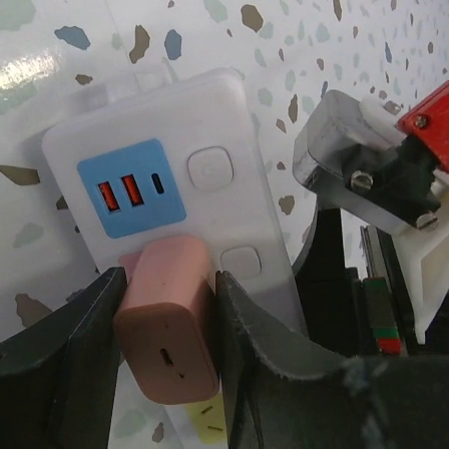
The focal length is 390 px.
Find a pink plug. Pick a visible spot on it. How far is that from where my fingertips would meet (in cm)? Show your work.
Where the fingertips would meet: at (169, 276), depth ≈ 14.8 cm
Pink plug: at (162, 328), depth ≈ 11.7 cm
Ahead = object depth − fingertip depth = 11.7 − 14.8 = -3.1 cm
Right of the fingertips ≈ 0.0 cm
Down from the fingertips ≈ 1.1 cm
Total distance = √(ahead² + right² + down²) = √((-3.1)² + 0.0² + 1.1²) = 3.3 cm
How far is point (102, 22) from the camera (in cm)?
17.8
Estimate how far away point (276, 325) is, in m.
0.09
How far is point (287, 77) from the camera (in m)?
0.27
